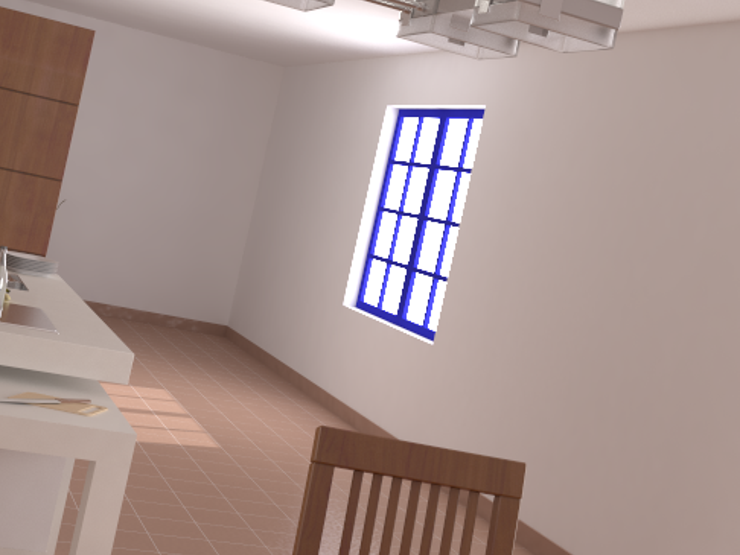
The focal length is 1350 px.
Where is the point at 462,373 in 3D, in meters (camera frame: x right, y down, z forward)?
(0.51, 0.53, 7.43)

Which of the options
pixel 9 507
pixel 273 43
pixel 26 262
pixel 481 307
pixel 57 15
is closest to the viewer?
pixel 9 507

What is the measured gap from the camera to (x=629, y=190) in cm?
610

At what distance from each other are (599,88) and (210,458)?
268 cm

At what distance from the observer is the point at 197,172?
12078mm

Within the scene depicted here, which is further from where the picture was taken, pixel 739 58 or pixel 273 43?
pixel 273 43

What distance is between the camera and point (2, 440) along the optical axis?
3691 millimetres

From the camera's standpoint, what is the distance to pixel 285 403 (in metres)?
9.18

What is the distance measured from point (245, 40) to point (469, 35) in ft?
31.2

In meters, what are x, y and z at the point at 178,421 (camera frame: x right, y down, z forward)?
(-1.07, 0.81, 7.69)

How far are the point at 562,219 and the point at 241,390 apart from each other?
3.43 m

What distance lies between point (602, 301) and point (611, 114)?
3.05 feet

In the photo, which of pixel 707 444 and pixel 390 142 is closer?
pixel 707 444

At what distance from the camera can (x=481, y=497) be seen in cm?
690

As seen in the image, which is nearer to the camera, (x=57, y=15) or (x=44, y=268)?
(x=44, y=268)

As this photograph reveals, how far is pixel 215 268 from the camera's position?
12234 millimetres

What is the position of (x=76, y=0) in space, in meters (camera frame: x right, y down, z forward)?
(-2.27, -2.15, 10.55)

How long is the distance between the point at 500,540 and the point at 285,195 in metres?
9.41

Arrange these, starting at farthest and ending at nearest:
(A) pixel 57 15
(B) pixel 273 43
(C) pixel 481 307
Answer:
(A) pixel 57 15 → (B) pixel 273 43 → (C) pixel 481 307

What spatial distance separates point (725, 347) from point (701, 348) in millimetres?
163

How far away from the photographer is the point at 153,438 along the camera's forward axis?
23.2ft

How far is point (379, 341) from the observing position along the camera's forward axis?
28.5 feet

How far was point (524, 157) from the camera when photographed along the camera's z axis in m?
7.20
